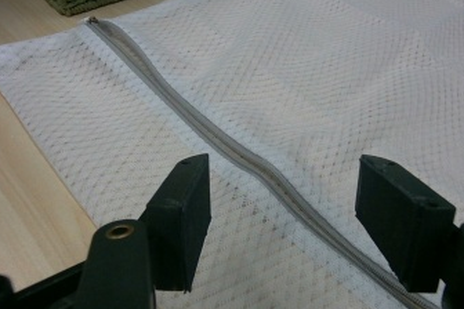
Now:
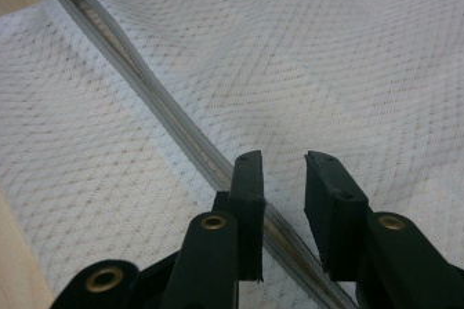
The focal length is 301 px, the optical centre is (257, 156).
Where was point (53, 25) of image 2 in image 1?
[85, 44]
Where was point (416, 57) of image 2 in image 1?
[356, 73]
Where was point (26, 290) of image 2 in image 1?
[77, 226]
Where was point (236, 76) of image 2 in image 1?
[230, 82]
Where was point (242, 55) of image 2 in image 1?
[232, 69]
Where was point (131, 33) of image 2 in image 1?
[148, 51]
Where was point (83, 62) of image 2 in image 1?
[110, 70]
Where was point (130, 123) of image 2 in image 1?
[151, 112]
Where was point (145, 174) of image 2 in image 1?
[166, 145]
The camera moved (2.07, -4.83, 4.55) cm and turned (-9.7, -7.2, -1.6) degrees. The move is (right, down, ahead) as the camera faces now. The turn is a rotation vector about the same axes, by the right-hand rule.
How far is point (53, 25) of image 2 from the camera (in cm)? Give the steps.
Same point in image 1: (85, 44)
Lens distortion: small
Corrected for the turn = (85, 44) rotated by (9.7, 7.2, 1.6) degrees = (125, -14)
Parallax in x = 125 − 53 = 72 px
Pixels from centre = 125 − 257 = -132 px
Depth = (focal length × move right − pixels from centre × move ahead) / parallax = (301 × 2.07 − (-132) × 4.55) / 72 = (623.07 − (-600.6)) / 72 = 1223.67 / 72 = 17.0 cm
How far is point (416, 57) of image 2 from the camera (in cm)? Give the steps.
Same point in image 1: (356, 73)
Lens distortion: small
Corrected for the turn = (356, 73) rotated by (9.7, 7.2, 1.6) degrees = (412, 12)
Parallax in y = 12 − 57 = -45 px
Pixels from centre = 12 − 156 = -144 px
Depth = (focal length × move down − pixels from centre × move ahead) / parallax = (301 × (-4.83) − (-144) × 4.55) / (-45) = (-1453.83 − (-655.2)) / (-45) = -798.63 / (-45) = 17.7 cm
